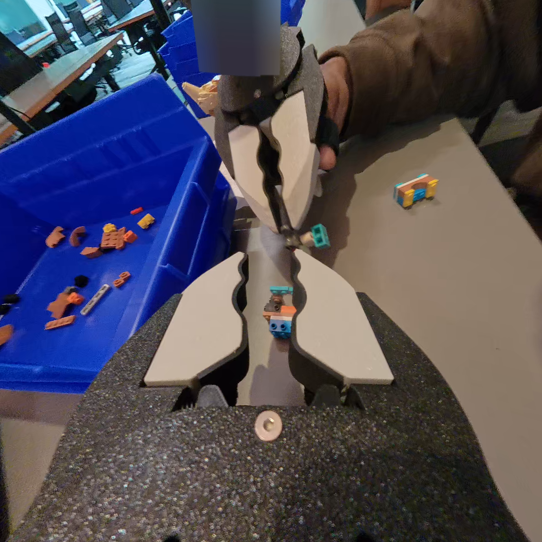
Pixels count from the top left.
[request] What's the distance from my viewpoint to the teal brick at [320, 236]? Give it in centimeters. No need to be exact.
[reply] about 17 cm
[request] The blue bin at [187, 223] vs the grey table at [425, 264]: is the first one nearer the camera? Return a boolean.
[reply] true
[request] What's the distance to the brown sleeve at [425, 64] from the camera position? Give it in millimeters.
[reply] about 244 mm
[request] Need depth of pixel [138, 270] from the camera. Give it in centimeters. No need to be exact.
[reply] about 22 cm
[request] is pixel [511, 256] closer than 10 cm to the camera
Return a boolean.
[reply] false
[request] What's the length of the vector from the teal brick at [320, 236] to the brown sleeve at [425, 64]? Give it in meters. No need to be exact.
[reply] about 0.25 m
